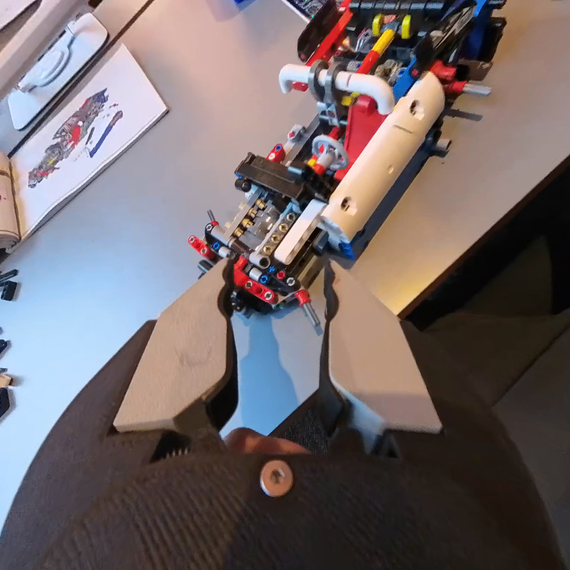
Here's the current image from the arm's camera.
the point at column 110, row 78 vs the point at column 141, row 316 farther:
The point at column 110, row 78.
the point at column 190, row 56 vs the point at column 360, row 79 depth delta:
19.2cm.
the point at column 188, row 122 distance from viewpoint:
29.4cm.
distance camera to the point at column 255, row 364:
18.3cm.
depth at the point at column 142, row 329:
8.7cm.
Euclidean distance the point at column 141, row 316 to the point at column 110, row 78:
36.6cm.
